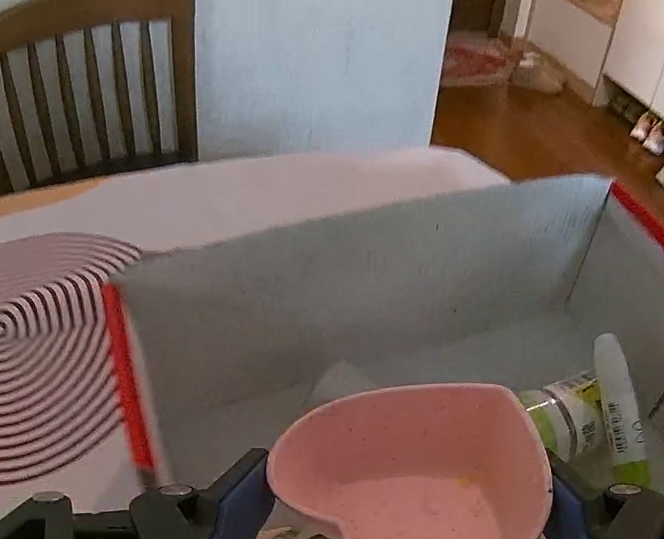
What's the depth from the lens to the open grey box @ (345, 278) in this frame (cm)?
approx. 29.3 centimeters
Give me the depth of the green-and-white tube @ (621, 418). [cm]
approx. 25.2 centimeters
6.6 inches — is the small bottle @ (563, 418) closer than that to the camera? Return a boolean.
false
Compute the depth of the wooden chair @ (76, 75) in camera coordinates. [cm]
approx. 100.1 centimeters
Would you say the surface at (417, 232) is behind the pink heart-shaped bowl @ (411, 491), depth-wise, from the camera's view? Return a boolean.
true
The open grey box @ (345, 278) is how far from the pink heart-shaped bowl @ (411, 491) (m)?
approx. 0.163 meters
